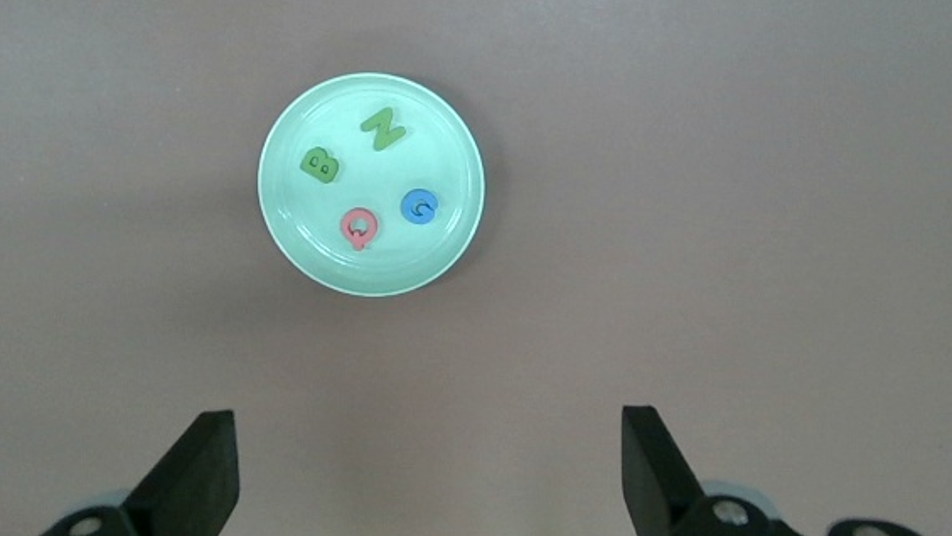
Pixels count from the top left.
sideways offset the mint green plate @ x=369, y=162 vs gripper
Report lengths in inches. Left by 3.0 inches.
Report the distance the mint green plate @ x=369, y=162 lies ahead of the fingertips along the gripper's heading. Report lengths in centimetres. 43.0 centimetres.
